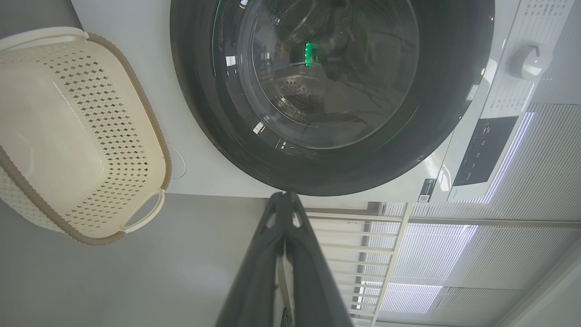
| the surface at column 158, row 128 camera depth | 430mm |
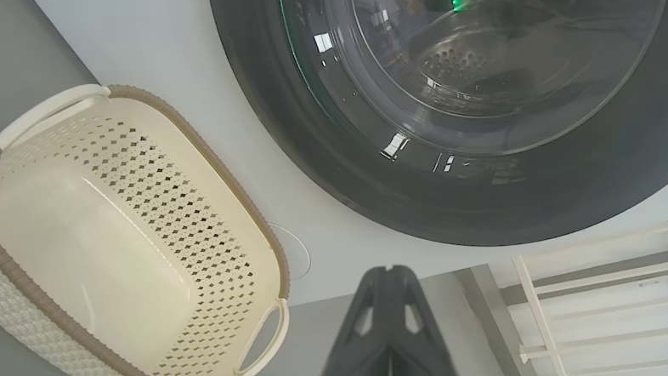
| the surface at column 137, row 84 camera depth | 508mm |
